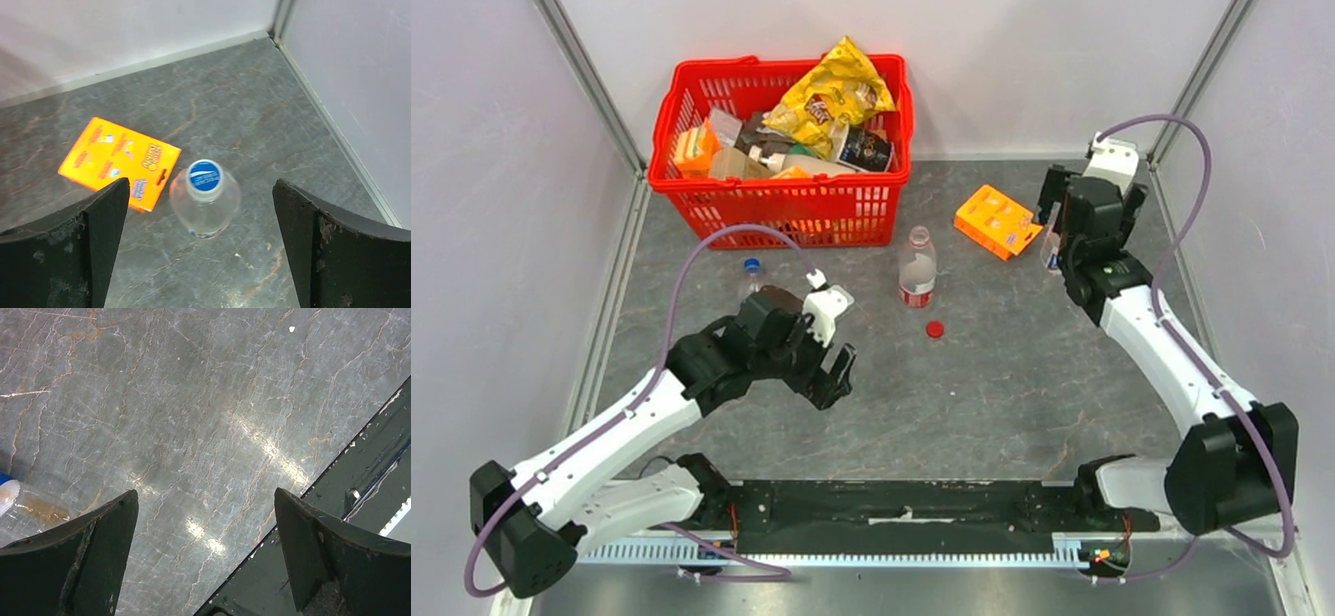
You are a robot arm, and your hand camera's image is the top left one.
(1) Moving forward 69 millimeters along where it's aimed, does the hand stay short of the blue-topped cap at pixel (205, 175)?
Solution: No.
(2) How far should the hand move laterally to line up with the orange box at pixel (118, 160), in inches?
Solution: Left by 4.8 inches.
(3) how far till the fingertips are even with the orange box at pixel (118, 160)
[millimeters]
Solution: 149 millimeters.
